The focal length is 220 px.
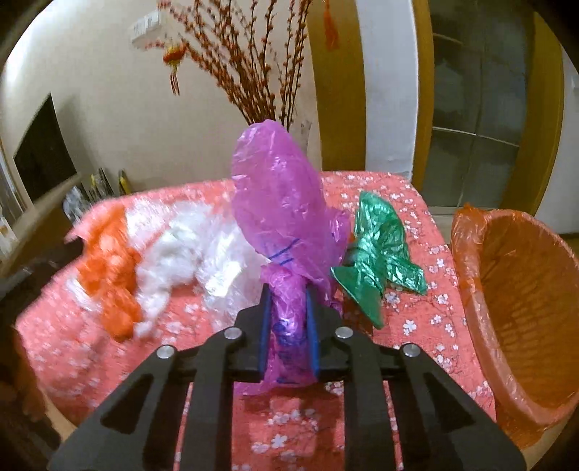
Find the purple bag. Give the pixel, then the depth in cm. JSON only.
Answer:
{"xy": [279, 203], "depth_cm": 11.9}

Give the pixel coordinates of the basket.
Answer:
(525, 312)

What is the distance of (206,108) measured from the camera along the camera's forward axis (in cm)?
70.2

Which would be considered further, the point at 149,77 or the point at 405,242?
the point at 149,77

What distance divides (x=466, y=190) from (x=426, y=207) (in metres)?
1.290

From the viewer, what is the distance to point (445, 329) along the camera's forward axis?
0.127 meters

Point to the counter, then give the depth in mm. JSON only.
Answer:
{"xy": [427, 319], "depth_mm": 138}

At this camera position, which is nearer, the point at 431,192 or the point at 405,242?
the point at 405,242

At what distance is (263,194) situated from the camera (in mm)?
122

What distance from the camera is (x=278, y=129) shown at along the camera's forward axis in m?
0.120

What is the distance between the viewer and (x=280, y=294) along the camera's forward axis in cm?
10.7

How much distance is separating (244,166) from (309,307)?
0.087 metres

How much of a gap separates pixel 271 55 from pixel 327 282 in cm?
73.9

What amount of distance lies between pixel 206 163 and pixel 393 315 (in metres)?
0.919

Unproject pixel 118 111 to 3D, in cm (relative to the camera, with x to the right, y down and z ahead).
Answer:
(-79.3, -58.5, 68.2)

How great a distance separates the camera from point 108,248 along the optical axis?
195mm

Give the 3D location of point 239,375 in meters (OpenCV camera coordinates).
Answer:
(-0.016, 0.047, 0.063)

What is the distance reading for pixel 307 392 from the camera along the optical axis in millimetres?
116

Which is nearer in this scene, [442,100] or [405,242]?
[405,242]

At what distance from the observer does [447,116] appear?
2.605 ft
